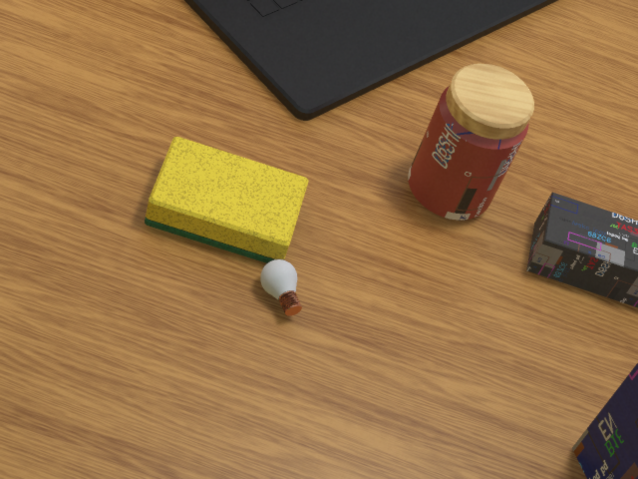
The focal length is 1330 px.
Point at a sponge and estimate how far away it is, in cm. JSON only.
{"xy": [225, 201], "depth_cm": 87.1}
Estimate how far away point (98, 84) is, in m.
0.944
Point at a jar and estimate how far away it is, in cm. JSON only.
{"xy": [471, 141], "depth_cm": 87.5}
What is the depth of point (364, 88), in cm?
98.9
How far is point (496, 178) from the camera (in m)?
0.908
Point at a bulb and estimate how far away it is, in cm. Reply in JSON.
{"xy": [281, 284], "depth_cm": 84.9}
